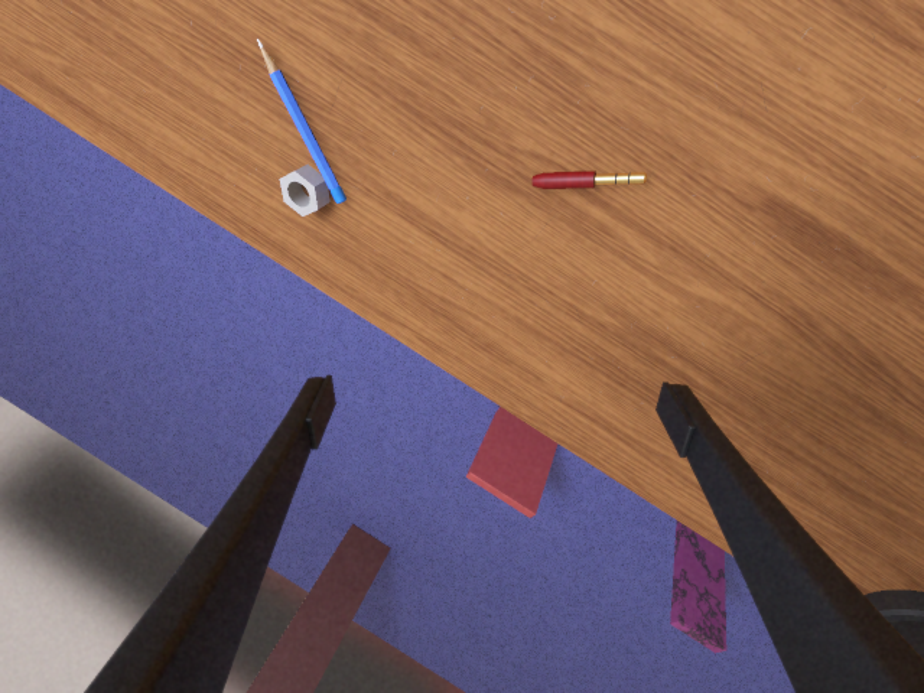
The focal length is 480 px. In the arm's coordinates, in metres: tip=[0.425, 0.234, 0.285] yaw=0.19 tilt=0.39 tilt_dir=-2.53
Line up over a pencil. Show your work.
Pencil: pixel (303, 127)
Spot straight below the gripper: (607, 163)
Gap right in the picture ~ -0.217 m
Gap up in the picture ~ 0.001 m
Picture right, in the arm's axes = (cos(yaw), sin(yaw)) = (cos(0.19), sin(0.19)) = (0.982, 0.189)
Picture up, in the arm's axes = (-sin(yaw), cos(yaw)) = (-0.189, 0.982)
Move = gap right * picture right + gap up * picture up = -0.217 * (0.982, 0.189) + 0.001 * (-0.189, 0.982) = (-0.213, -0.040) m
Goal = tip + move = (0.425, 0.234) + (-0.213, -0.040) = (0.212, 0.194) m
Length of the move = sqrt((-0.213)**2 + (-0.040)**2) = 0.217 m
Lined up before moving (within 0.02 m)? 0.217 >= 0.02, so no
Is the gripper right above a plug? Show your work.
Plug: pixel (583, 179)
Spot straight below the gripper: (607, 163)
Gap right in the picture ~ -0.012 m
Gap up in the picture ~ -0.008 m
Picture right, in the arm's axes = (cos(yaw), sin(yaw)) = (cos(0.19), sin(0.19)) = (0.982, 0.189)
Picture up, in the arm's axes = (-sin(yaw), cos(yaw)) = (-0.189, 0.982)
Move = gap right * picture right + gap up * picture up = -0.012 * (0.982, 0.189) + (-0.008) * (-0.189, 0.982) = (-0.010, -0.010) m
Goal = tip + move = (0.425, 0.234) + (-0.010, -0.010) = (0.415, 0.224) m
Length of the move = sqrt((-0.010)**2 + (-0.010)**2) = 0.014 m
Lined up (within 0.02 m)? 0.014 < 0.02, so yes
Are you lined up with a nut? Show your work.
Nut: pixel (298, 194)
Spot straight below the gripper: (607, 163)
Gap right in the picture ~ -0.235 m
Gap up in the picture ~ -0.052 m
Picture right, in the arm's axes = (cos(yaw), sin(yaw)) = (cos(0.19), sin(0.19)) = (0.982, 0.189)
Picture up, in the arm's axes = (-sin(yaw), cos(yaw)) = (-0.189, 0.982)
Move = gap right * picture right + gap up * picture up = -0.235 * (0.982, 0.189) + (-0.052) * (-0.189, 0.982) = (-0.221, -0.095) m
Goal = tip + move = (0.425, 0.234) + (-0.221, -0.095) = (0.204, 0.139) m
Length of the move = sqrt((-0.221)**2 + (-0.095)**2) = 0.241 m
Lined up (within 0.02 m)? 0.241 >= 0.02, so no
